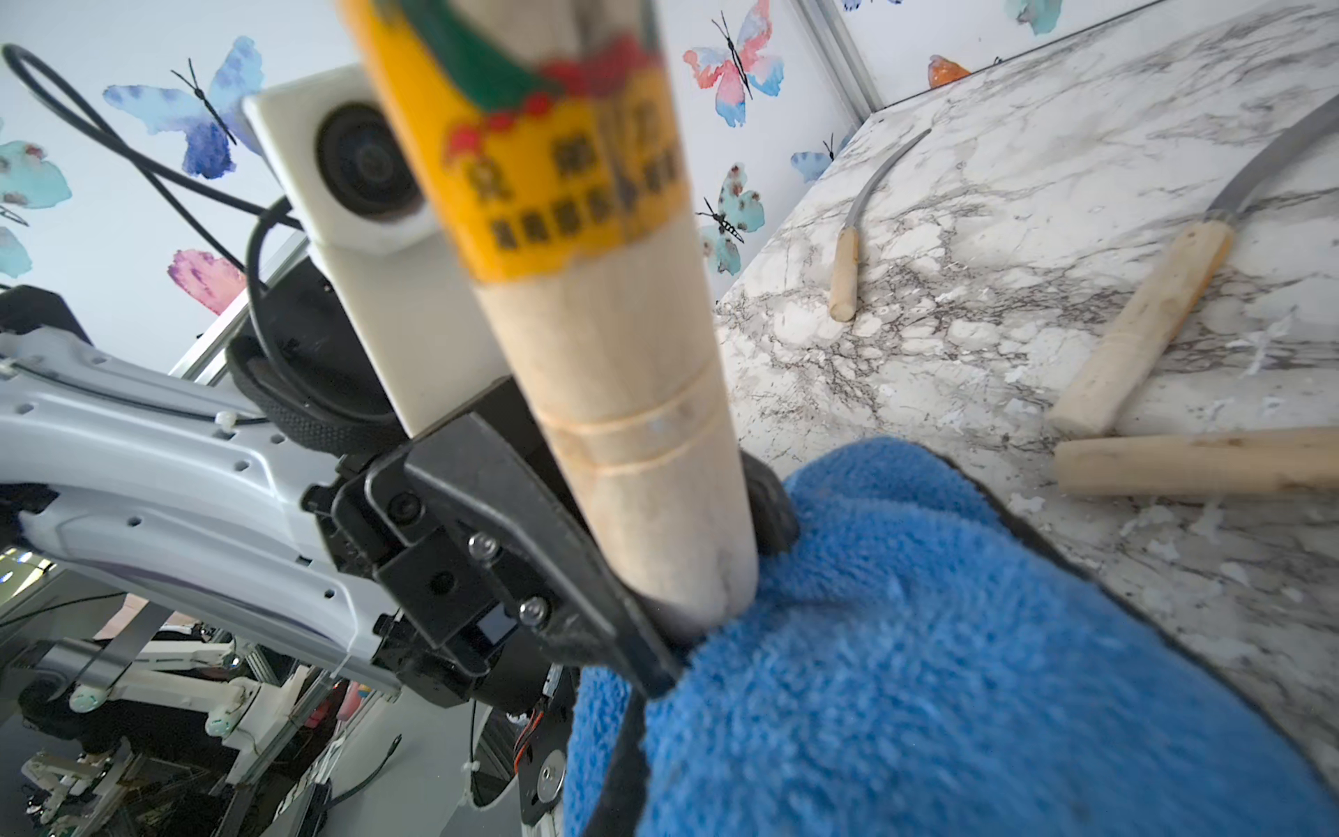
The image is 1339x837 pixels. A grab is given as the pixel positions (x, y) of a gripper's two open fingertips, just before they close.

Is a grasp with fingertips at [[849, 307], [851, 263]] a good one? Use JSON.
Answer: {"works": false, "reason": "too_narrow"}

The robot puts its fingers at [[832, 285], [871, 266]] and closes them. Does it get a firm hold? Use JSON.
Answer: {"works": true}

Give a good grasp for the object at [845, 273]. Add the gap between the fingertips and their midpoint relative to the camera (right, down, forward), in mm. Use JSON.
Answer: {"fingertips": [[821, 296], [883, 259]], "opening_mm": 63, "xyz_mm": [172, -124, 452]}

